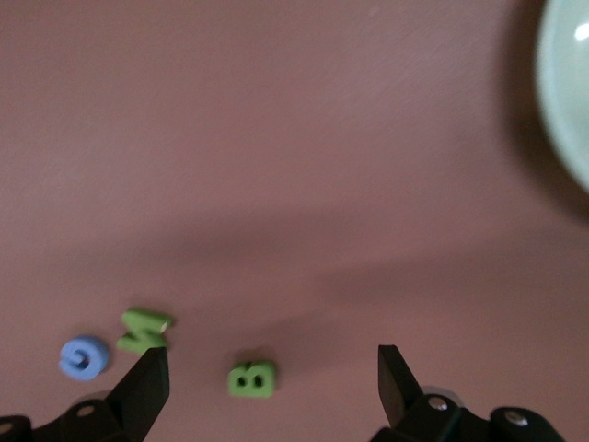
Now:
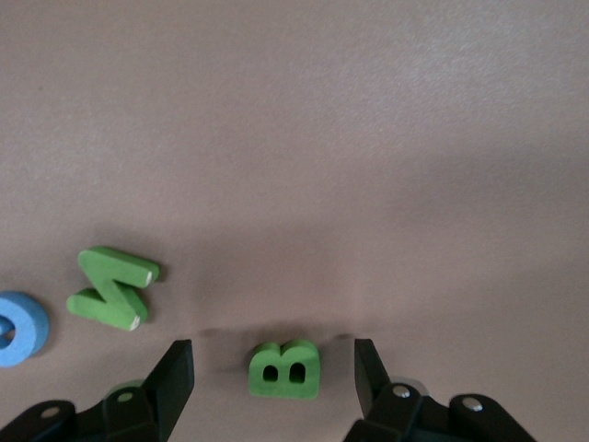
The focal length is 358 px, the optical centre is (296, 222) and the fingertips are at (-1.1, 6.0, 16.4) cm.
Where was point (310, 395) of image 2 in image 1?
[268, 394]
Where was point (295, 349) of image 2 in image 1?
[256, 366]
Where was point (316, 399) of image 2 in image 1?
[272, 396]
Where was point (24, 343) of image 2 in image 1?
[95, 366]
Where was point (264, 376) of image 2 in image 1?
[237, 383]
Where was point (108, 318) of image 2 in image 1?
[141, 351]
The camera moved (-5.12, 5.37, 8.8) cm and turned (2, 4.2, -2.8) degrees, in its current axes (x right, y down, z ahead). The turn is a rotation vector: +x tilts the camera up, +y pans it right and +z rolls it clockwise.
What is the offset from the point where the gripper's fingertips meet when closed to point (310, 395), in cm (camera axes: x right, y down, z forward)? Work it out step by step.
Match in image 1: (268, 394)
Lens distortion: small
With the camera's turn undone = (268, 394) rotated by (-2, -4.2, 2.8) degrees = (232, 409)
Shift in x = 232 − 310 = -78 px
Pixels from centre = 232 − 296 = -64 px
Depth = (focal length × move right − pixels from centre × move ahead) / shift = (358 × (-5.12) − (-64) × 8.8) / (-78) = (-1832.96 − (-563.2)) / (-78) = -1269.76 / (-78) = 16.3 cm
Right of the camera = (x − centre x) × depth / focal length = (310 − 296) × 16.3 / 358 = 0.6 cm
Down from the camera = (y − centre y) × depth / focal length = (395 − 222) × 16.3 / 358 = 7.9 cm
From the fingertips = (right, down, depth) − fingertips = (0.6, 7.9, 16.3) − (-1.1, 6.0, 16.4) = (1.7, 1.9, -0.1) cm
Is that point where the fingertips would close? no
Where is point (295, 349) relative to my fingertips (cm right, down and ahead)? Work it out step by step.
Match in image 1: (256, 366)
Lens distortion: small
With the camera's turn undone = (256, 366) rotated by (-2, -4.2, 2.8) degrees = (221, 380)
Shift in x = 221 − 295 = -74 px
Pixels from centre = 221 − 296 = -75 px
Depth = (focal length × move right − pixels from centre × move ahead) / shift = (358 × (-5.12) − (-75) × 8.8) / (-74) = (-1832.96 − (-660)) / (-74) = -1172.96 / (-74) = 15.9 cm
Right of the camera = (x − centre x) × depth / focal length = (295 − 296) × 15.9 / 358 = 0.0 cm
Down from the camera = (y − centre y) × depth / focal length = (349 − 222) × 15.9 / 358 = 5.6 cm
From the fingertips = (right, down, depth) − fingertips = (0.0, 5.6, 15.9) − (-1.1, 6.0, 16.4) = (1.1, -0.4, -0.5) cm
Is that point where the fingertips would close? yes
